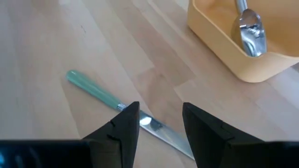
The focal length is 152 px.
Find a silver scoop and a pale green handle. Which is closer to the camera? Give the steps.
Silver scoop: at (250, 30), depth ≈ 24.7 cm
Pale green handle: at (94, 90), depth ≈ 21.6 cm
Depths: 21.6 < 24.7
Answer: pale green handle
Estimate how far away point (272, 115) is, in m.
0.21
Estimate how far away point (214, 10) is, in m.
0.32
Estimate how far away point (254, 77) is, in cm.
22.2
